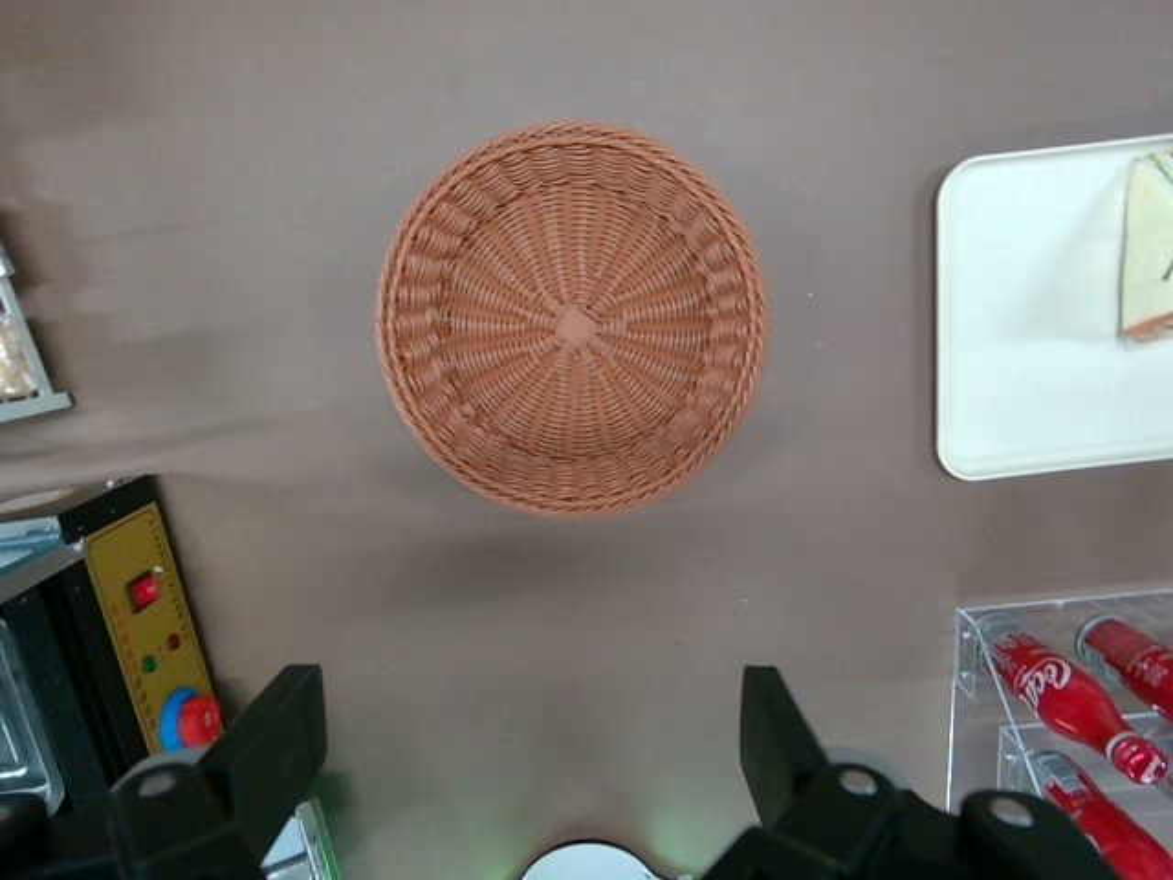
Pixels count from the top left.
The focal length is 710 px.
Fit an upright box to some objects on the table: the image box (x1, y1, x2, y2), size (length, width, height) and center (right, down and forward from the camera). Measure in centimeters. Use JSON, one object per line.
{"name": "round wicker basket", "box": [378, 123, 766, 515], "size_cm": [28.4, 28.3, 5.5], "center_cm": [-1.1, -9.0, 56.3]}

